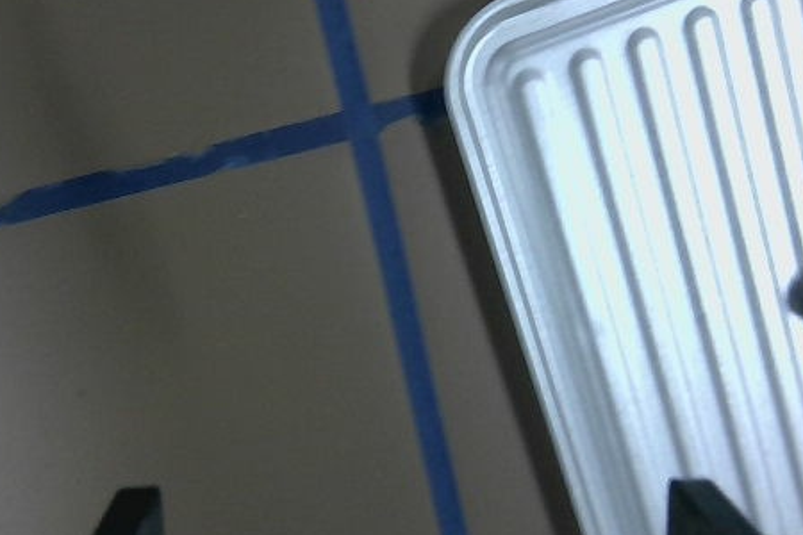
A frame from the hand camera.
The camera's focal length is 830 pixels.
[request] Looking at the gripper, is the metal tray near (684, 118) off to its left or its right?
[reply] Right.
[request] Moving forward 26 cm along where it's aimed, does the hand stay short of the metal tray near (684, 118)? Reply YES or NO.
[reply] NO.
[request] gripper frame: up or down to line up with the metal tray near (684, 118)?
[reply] Up.
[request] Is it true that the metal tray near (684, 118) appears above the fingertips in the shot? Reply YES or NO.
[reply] YES.
